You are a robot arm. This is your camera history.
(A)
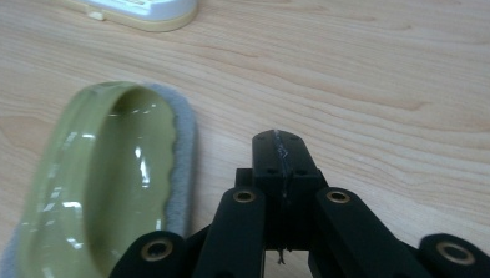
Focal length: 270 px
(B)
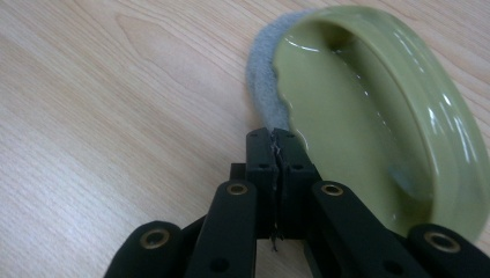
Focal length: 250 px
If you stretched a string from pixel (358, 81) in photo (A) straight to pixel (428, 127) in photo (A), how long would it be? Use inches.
about 2.3 in
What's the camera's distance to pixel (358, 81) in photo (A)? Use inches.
about 8.3 in
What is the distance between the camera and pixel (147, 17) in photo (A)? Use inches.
about 9.3 in
